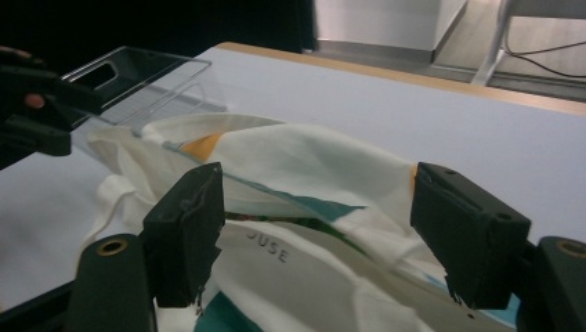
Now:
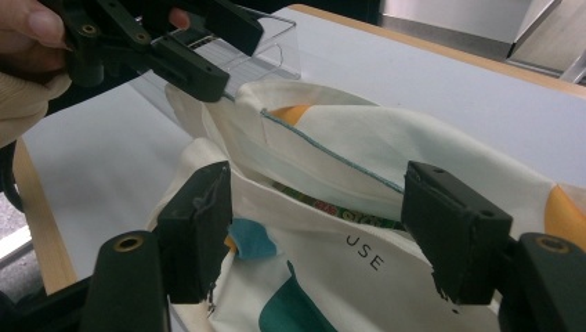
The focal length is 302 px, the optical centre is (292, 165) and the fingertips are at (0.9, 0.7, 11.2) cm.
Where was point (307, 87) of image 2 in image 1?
[219, 118]
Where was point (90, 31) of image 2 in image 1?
out of view
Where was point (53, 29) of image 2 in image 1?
out of view
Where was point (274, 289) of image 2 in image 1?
[207, 301]
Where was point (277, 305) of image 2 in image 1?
[211, 314]
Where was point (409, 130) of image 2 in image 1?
[305, 140]
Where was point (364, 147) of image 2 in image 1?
[272, 161]
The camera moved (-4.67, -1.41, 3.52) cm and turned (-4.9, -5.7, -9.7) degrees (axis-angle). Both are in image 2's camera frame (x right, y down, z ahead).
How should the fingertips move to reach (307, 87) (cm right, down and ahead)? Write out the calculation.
Same point in image 1: (219, 118)
Lens distortion: small
With the camera's turn undone = (219, 118) rotated by (4.9, 5.7, 9.7) degrees = (260, 83)
Shift in x = 260 - 307 = -47 px
Pixels from centre = 260 - 292 = -32 px
Depth = (focal length · move right - pixels from centre · move ahead) / shift = (302 · (-4.67) - (-32) · 3.52) / (-47) = (-1410.34 - (-112.64)) / (-47) = -1297.7 / (-47) = 27.6 cm
Right of the camera = (x - centre x) · depth / focal length = (307 - 292) · 27.6 / 302 = 1.4 cm
Down from the camera = (y - centre y) · depth / focal length = (87 - 165) · 27.6 / 302 = -7.1 cm
Offset = (right, down, depth) - fingertips = (1.4, -7.1, 27.6) - (0.9, 0.7, 11.2) = (0.5, -7.8, 16.4) cm
Would the fingertips close on that exact spot? no
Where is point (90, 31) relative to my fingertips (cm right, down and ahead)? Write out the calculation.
Same point in image 1: out of view, so can't triangulate
Estimated depth ≈ 17.7 cm
Right of the camera ≈ -12.0 cm
Down from the camera ≈ -8.0 cm
Offset = (right, down, depth) - fingertips = (-12.0, -8.0, 17.7) - (0.9, 0.7, 11.2) = (-12.9, -8.7, 6.5) cm
Would the fingertips close on that exact spot? no
